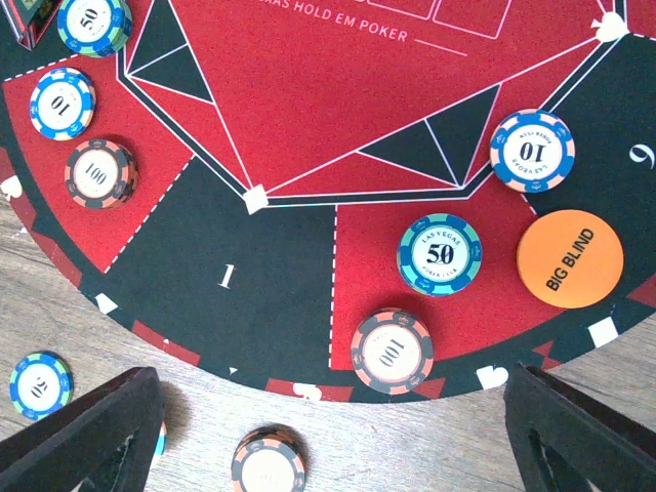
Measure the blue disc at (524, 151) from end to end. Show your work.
Real span ≈ 4.0 cm
Edge pixels: (490, 151), (574, 151)
Span in pixels = 574 - 490 = 84 px
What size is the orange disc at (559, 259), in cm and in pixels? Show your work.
Real span ≈ 5.0 cm
Edge pixels: (517, 259), (622, 259)
Span in pixels = 622 - 517 = 105 px
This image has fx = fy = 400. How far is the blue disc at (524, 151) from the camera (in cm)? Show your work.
Depth = focal length × real span / span in pixels = 400 × 4.0 / 84 = 19.0 cm
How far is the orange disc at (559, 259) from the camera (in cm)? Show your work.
Depth = focal length × real span / span in pixels = 400 × 5.0 / 105 = 19.0 cm
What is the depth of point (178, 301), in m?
0.23
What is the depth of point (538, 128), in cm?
19.8
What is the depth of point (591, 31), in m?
0.20
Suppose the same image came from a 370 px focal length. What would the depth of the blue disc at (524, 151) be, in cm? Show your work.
Depth = focal length × real span / span in pixels = 370 × 4.0 / 84 = 17.6 cm
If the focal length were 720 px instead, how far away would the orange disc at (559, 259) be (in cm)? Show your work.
Depth = focal length × real span / span in pixels = 720 × 5.0 / 105 = 34.3 cm
